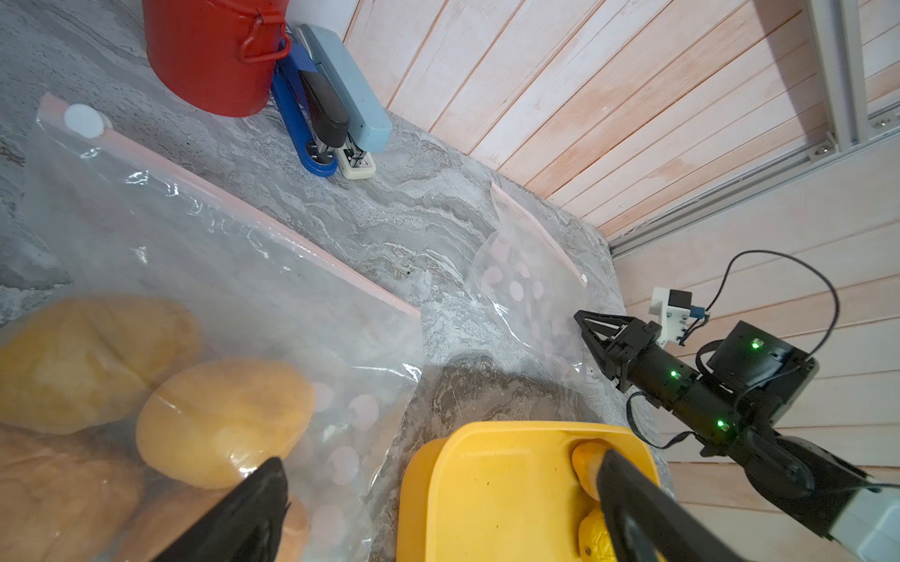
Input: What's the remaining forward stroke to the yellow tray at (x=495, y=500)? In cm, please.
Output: 12.9
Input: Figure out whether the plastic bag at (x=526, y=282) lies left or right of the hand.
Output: right
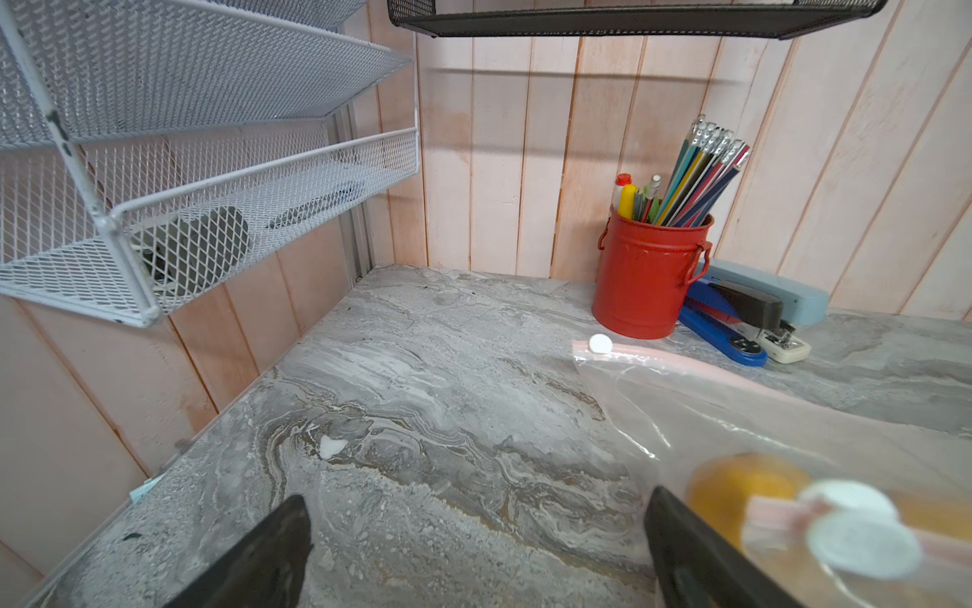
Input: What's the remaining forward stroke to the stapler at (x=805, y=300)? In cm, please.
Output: 21.2
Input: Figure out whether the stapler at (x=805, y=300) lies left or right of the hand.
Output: right
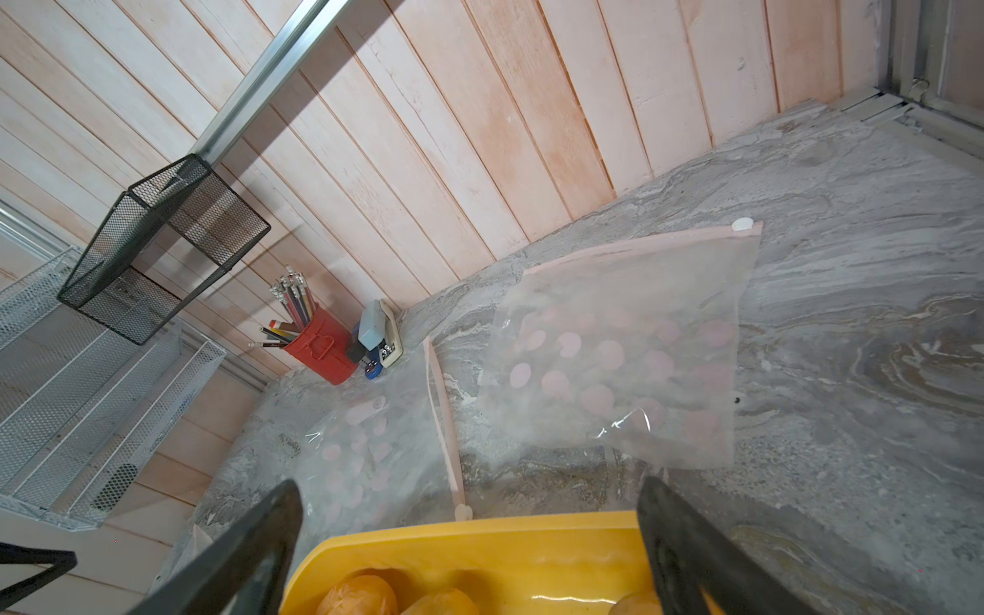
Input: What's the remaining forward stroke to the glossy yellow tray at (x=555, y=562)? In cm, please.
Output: 7.3
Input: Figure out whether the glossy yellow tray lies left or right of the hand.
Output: right
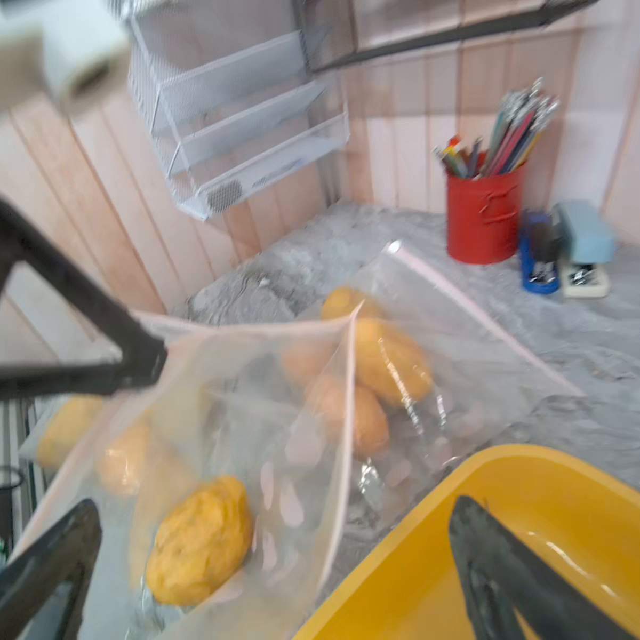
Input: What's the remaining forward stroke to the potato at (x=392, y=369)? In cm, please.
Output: 21.3
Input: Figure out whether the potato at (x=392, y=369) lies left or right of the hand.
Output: right
